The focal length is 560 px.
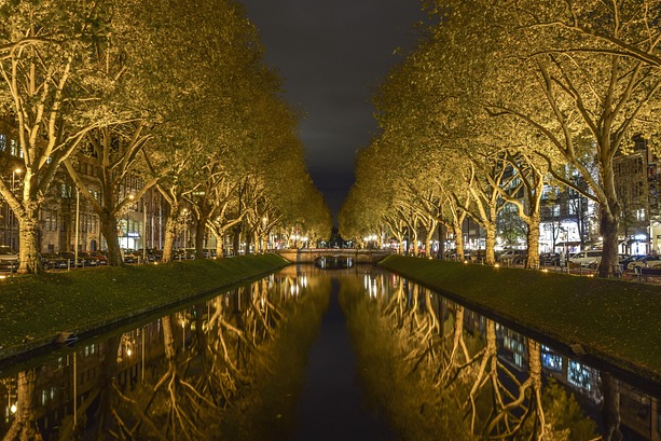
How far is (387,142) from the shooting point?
48487 mm

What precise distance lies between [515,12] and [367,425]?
1645cm

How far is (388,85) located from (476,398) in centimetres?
3410

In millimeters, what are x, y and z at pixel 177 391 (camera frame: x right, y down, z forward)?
(-3467, 3883, 12653)

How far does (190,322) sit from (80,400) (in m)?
12.7

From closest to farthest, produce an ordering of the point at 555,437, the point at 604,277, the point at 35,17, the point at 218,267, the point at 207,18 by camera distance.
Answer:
1. the point at 555,437
2. the point at 35,17
3. the point at 604,277
4. the point at 207,18
5. the point at 218,267

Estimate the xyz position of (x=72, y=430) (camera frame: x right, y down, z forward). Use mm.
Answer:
(-4640, 3786, 10058)

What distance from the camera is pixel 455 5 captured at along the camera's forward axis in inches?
886

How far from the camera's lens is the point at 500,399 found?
12.2 metres

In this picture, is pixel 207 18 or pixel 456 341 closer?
pixel 456 341

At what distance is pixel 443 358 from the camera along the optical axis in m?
16.7

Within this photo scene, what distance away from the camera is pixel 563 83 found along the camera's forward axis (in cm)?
2491

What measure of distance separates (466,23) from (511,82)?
3612 millimetres

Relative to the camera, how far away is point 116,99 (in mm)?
22830

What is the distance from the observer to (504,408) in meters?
11.5

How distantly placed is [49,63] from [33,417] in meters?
15.8

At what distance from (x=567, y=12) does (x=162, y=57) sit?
15949 mm

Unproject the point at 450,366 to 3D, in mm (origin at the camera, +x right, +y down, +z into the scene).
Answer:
(3329, 4049, 15550)

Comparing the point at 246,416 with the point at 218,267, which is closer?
the point at 246,416

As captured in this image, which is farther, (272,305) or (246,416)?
(272,305)

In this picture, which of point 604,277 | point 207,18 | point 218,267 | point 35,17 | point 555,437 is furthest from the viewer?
point 218,267

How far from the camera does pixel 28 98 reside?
21295 mm

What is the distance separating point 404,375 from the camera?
47.4 feet
